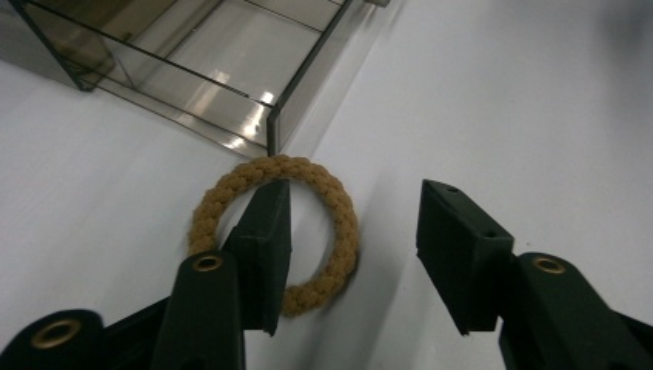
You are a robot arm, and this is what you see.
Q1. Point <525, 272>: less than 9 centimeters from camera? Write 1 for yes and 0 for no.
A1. 1

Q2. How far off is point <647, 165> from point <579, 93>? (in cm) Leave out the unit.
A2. 4.5

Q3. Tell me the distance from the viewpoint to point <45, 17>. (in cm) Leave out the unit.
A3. 11.1

